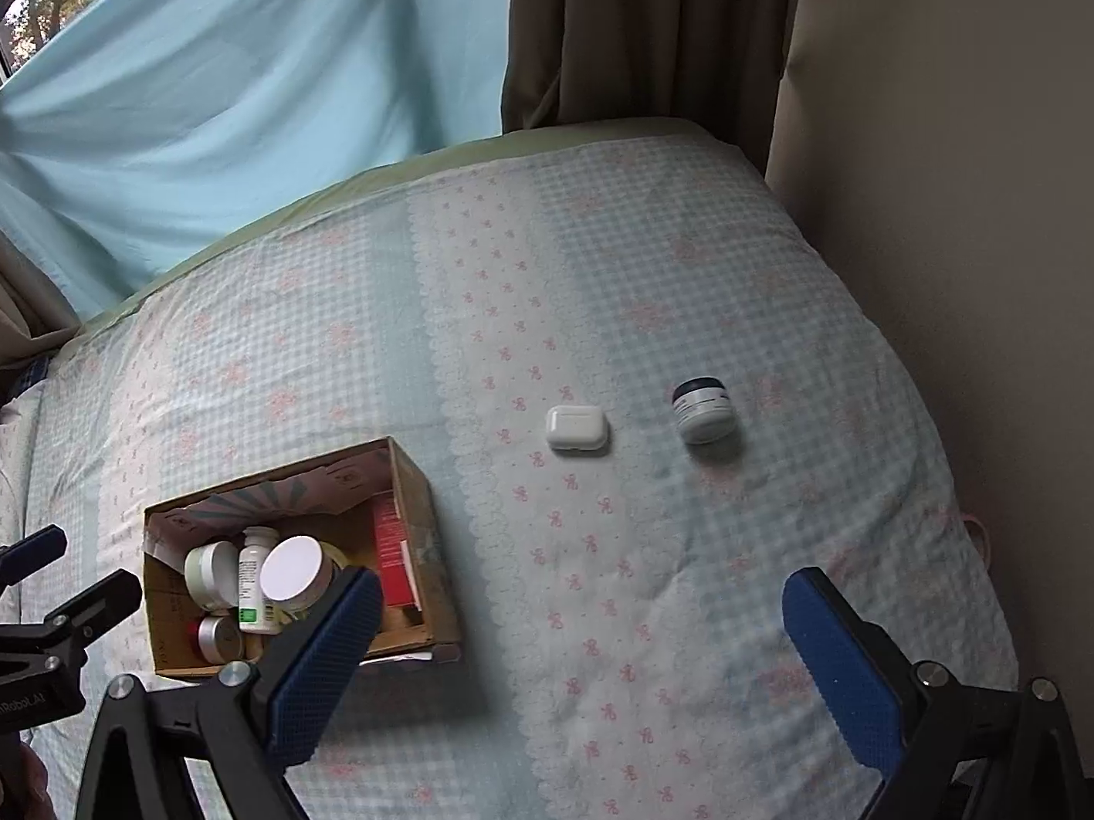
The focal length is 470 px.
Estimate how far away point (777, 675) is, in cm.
35.0
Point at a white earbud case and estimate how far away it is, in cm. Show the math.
Pixel: (577, 429)
Opposite edges: (546, 430), (609, 430)
Size in pixels = 609 - 546 = 63 px
True size ~ 5.9 cm
Distance from the camera = focal length * true size / size in pixels = 470 * 5.9 / 63 = 44.0 cm
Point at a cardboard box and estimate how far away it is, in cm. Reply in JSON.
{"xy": [421, 553], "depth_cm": 34.0}
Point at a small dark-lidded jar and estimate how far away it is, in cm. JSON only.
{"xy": [706, 411], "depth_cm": 40.7}
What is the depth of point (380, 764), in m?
0.326
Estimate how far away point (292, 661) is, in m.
0.070
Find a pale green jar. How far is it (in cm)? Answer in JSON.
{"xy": [207, 573], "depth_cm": 33.4}
